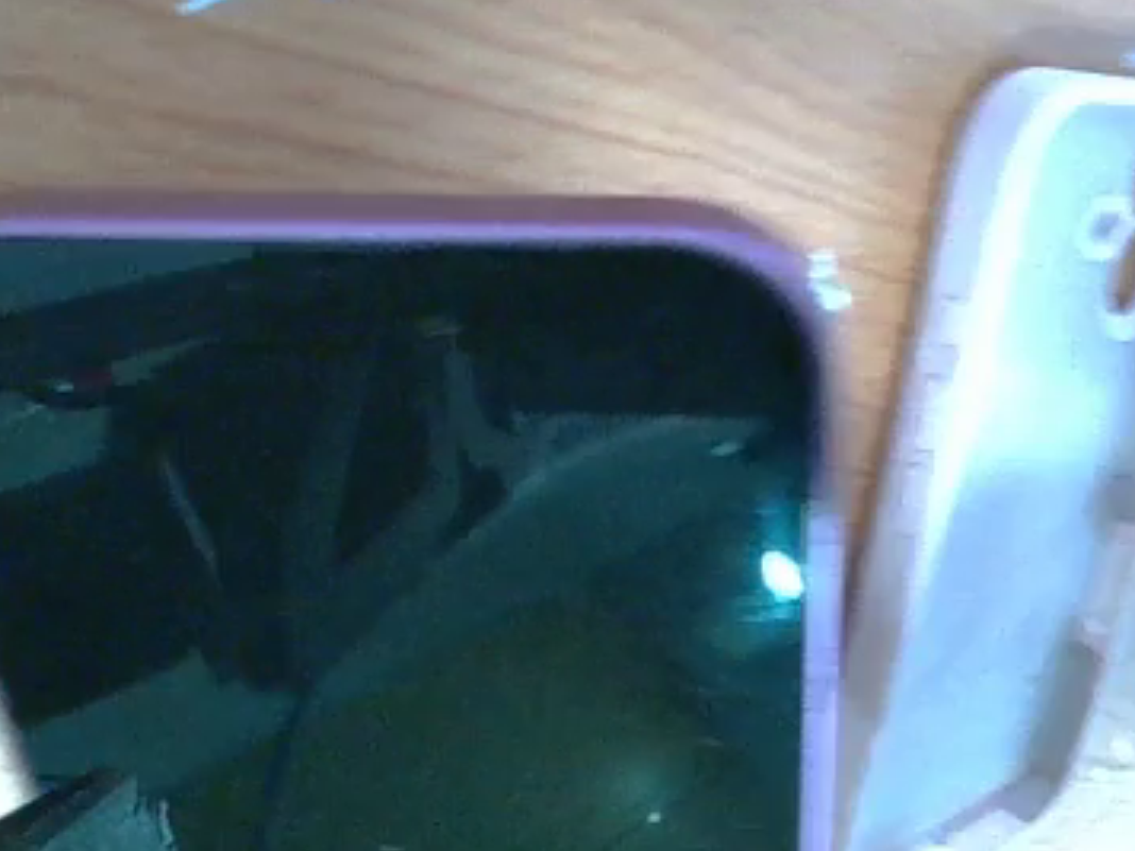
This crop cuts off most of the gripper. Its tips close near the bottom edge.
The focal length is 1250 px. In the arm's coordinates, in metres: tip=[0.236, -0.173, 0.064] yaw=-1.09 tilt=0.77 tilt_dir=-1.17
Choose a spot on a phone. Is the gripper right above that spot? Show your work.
Phone: pixel (384, 527)
Going straight down, the gripper lands at: (663, 771)
Offset right in the image ≈ -0.013 m
Offset up in the image ≈ 0.023 m
Image right, in the arm's axes = (cos(yaw), sin(yaw)) = (cos(-1.09), sin(-1.09)) = (0.462, -0.887)
Image up, in the arm's axes = (-sin(yaw), cos(yaw)) = (0.887, 0.462)
Move = offset right · image right + offset up · image up = -0.013 · (0.462, -0.887) + 0.023 · (0.887, 0.462) = (0.014, 0.022) m
New position = tip + move = (0.236, -0.173) + (0.014, 0.022) = (0.250, -0.151) m
Distance to move = √(0.014² + 0.022²) = 0.026 m
Lined up (within 0.02 m)? 0.026 ≥ 0.02, so no
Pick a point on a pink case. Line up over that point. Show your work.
Pink case: pixel (87, 211)
Going straight down, the gripper lands at: (663, 771)
Offset right in the image ≈ -0.023 m
Offset up in the image ≈ 0.045 m
Image right, in the arm's axes = (cos(yaw), sin(yaw)) = (cos(-1.09), sin(-1.09)) = (0.462, -0.887)
Image up, in the arm's axes = (-sin(yaw), cos(yaw)) = (0.887, 0.462)
Move = offset right · image right + offset up · image up = -0.023 · (0.462, -0.887) + 0.045 · (0.887, 0.462) = (0.029, 0.041) m
New position = tip + move = (0.236, -0.173) + (0.029, 0.041) = (0.265, -0.132) m
Distance to move = √(0.029² + 0.041²) = 0.050 m
Lined up before moving (within 0.02 m)? 0.050 ≥ 0.02, so no
